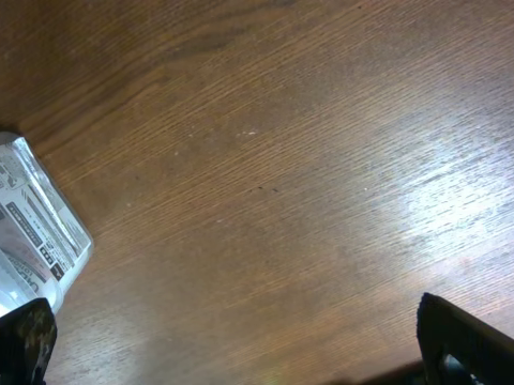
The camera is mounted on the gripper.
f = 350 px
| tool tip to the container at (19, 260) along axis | 8.4 cm. |
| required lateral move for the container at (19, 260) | Left. |
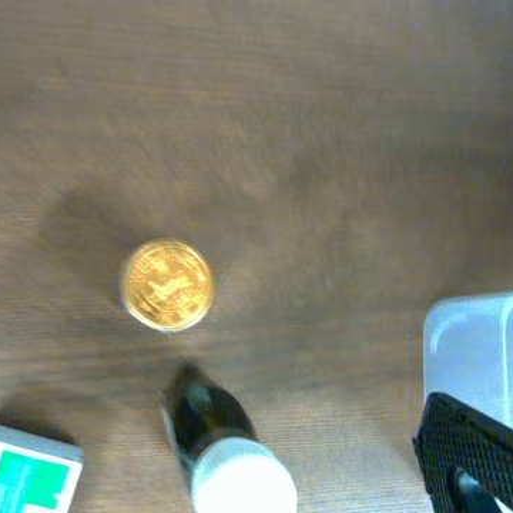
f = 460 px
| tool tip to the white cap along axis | 2.6 cm. |
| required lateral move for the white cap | Right. |
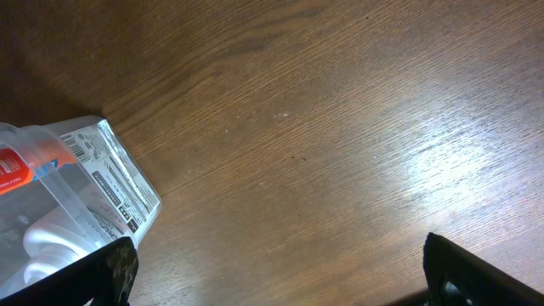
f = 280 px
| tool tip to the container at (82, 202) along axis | 7.8 cm. |
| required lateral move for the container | Left. |
